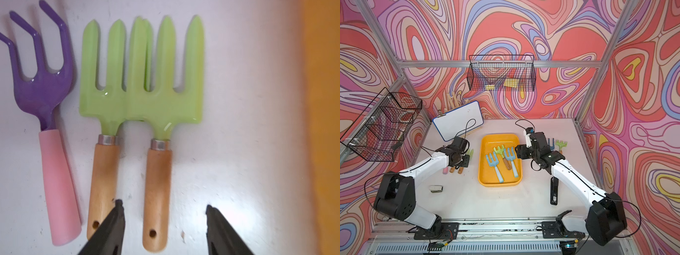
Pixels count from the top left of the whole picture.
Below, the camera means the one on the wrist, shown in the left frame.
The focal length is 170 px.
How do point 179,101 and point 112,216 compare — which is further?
point 179,101

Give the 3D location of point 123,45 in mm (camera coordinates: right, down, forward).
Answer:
(-45, -73, 154)

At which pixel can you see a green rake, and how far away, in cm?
[164,106], 14.7 cm

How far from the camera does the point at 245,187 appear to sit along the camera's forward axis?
0.505 ft

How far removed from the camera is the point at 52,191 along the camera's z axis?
0.499ft

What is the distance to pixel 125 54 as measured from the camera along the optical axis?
6.22 inches

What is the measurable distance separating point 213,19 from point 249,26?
31mm

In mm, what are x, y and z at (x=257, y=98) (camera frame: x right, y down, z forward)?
(76, -24, 148)

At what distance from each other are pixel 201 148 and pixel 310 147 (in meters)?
0.089

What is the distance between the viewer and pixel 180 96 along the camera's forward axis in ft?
0.478

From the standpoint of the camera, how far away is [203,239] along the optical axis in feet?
0.530

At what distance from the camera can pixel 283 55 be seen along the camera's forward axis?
5.65 inches

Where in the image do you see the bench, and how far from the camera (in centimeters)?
(246, 131), 15.1 centimeters

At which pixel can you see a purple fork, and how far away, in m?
(41, 88), 0.162 m

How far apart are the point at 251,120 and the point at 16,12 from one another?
0.850 ft

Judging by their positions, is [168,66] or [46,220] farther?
[46,220]

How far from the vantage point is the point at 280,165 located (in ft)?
0.490

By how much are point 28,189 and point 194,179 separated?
0.182 metres

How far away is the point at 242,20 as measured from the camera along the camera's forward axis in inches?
5.72

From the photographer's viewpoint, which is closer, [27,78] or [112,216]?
[112,216]
